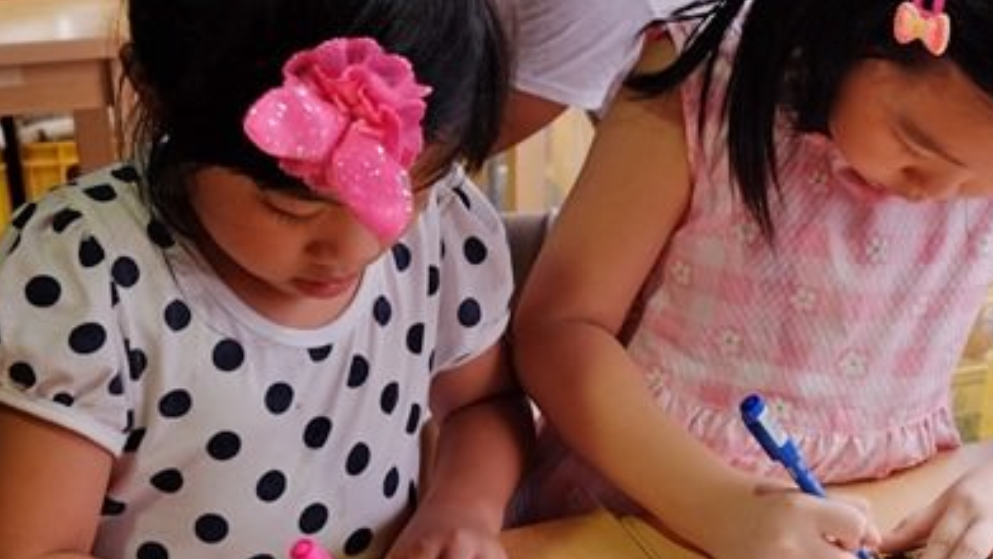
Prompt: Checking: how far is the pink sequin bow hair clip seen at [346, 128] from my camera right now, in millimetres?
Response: Approximately 924 mm.

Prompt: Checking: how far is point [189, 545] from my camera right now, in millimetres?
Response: Approximately 1164 mm.

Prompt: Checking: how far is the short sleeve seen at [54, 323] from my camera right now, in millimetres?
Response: Approximately 1035 mm.

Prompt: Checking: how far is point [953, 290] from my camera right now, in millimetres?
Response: Approximately 1295 mm.

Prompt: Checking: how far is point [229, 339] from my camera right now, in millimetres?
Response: Approximately 1112 mm.

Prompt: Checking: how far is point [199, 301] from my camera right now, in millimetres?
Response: Approximately 1096 mm.

